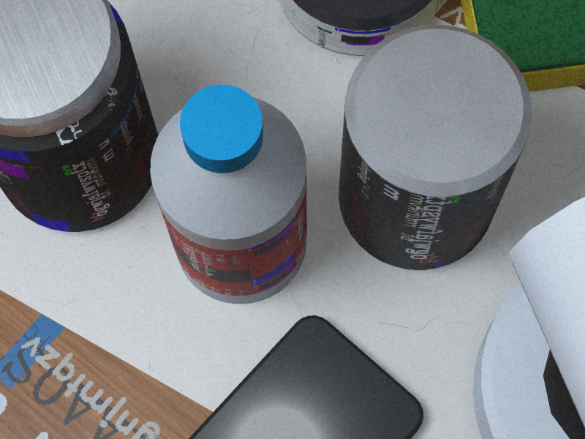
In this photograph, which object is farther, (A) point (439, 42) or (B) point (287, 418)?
(B) point (287, 418)

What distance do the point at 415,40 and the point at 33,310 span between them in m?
0.220

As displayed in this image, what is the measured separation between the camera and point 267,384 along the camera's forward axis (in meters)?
0.546

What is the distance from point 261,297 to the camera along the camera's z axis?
562 mm

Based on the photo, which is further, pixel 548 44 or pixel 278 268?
pixel 548 44

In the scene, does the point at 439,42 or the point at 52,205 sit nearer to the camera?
the point at 439,42

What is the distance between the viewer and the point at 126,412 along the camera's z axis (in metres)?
0.552

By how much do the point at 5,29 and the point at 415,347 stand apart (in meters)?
0.231

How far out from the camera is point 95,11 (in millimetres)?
474

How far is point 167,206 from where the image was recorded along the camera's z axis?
47.6 cm

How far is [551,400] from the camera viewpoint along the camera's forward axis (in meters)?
0.509

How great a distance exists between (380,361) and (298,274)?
5.6 cm

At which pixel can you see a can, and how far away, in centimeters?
(429, 144), 47.3 centimeters

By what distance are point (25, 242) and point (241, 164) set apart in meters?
0.172

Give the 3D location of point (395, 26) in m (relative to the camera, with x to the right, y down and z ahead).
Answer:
(0.049, -0.092, 0.580)

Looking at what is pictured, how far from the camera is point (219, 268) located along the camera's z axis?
1.685ft

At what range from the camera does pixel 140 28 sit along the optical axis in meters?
0.613

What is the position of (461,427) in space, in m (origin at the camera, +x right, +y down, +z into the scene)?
(0.076, 0.093, 0.547)
